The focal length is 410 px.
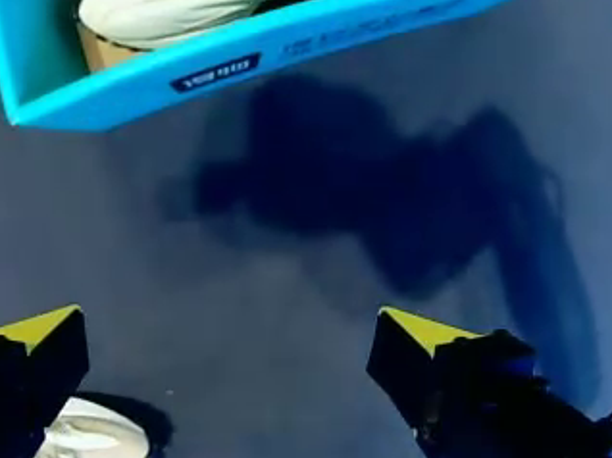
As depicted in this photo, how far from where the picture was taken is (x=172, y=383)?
0.35 metres

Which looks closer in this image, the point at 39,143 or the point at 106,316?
the point at 39,143

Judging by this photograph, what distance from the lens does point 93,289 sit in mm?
316

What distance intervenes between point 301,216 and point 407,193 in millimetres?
95

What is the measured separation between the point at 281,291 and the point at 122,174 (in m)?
0.17

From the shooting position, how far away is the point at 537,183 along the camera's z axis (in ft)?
1.22

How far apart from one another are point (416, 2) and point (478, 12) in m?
0.17

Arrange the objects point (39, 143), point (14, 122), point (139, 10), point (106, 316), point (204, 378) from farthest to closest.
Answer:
point (204, 378) → point (106, 316) → point (39, 143) → point (139, 10) → point (14, 122)

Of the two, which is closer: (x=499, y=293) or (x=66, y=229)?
(x=66, y=229)

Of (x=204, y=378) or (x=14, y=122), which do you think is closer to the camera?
(x=14, y=122)

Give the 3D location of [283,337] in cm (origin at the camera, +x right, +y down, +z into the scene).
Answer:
(-1.7, 9.7, 35.4)

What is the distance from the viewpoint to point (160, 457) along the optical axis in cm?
31.5

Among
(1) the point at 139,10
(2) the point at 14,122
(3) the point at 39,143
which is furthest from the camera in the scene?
(3) the point at 39,143

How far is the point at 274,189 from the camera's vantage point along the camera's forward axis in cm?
32.4

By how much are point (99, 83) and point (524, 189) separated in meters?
0.38

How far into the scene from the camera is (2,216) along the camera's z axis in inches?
11.30

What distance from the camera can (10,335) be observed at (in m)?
0.07

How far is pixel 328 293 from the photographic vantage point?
0.35 metres

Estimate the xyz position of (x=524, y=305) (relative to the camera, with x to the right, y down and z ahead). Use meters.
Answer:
(0.244, 0.091, 0.399)

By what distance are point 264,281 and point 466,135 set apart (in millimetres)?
221

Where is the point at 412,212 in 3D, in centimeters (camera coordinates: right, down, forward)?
(9.4, -1.2, 34.9)

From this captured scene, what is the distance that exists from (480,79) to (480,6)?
0.229 feet

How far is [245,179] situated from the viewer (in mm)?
318
